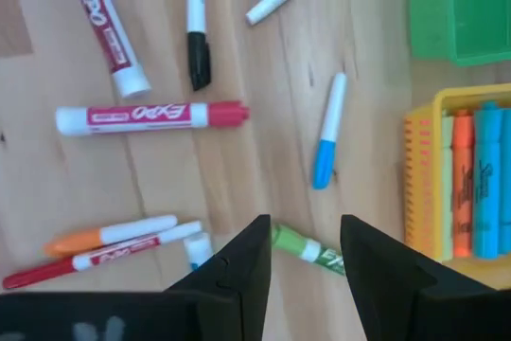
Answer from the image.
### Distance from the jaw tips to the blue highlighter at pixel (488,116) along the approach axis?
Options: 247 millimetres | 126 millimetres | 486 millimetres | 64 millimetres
126 millimetres

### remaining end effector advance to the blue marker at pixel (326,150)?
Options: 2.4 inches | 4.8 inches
4.8 inches

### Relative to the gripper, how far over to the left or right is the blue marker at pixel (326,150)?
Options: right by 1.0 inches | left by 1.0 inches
right by 1.0 inches

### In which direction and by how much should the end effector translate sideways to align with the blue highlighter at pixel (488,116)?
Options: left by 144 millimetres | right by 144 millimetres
right by 144 millimetres

